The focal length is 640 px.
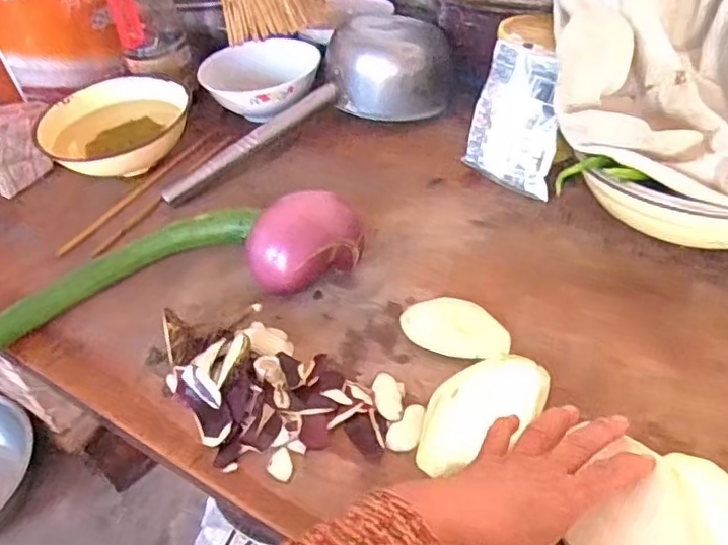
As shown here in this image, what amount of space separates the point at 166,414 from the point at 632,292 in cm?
40.6

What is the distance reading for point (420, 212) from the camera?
0.659m

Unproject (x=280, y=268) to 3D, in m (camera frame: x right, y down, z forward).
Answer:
(-0.076, -0.003, 0.584)

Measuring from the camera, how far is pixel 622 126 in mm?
547

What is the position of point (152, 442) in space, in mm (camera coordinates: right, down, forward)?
(-167, 134, 511)

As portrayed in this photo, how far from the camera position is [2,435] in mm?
1214

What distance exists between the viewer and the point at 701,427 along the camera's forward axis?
46.0 centimetres

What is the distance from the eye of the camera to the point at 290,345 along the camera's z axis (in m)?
0.564

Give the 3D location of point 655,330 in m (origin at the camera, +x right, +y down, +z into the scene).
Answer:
(0.238, 0.047, 0.524)

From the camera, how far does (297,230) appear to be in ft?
1.871

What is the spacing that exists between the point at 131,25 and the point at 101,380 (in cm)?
47.1

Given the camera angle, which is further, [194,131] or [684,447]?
[194,131]

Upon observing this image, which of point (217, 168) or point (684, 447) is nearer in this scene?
point (684, 447)

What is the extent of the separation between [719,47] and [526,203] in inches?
9.79

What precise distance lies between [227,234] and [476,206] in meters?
0.255

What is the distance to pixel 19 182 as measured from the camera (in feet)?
2.541

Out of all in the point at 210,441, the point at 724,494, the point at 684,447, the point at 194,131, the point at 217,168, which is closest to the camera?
the point at 724,494

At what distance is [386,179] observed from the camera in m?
0.696

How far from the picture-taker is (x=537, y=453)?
40.5cm

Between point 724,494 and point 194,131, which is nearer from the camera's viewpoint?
point 724,494

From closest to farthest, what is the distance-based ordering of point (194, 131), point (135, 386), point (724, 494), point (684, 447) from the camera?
1. point (724, 494)
2. point (684, 447)
3. point (135, 386)
4. point (194, 131)

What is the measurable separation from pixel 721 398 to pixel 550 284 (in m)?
0.164

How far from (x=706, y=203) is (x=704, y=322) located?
0.317ft
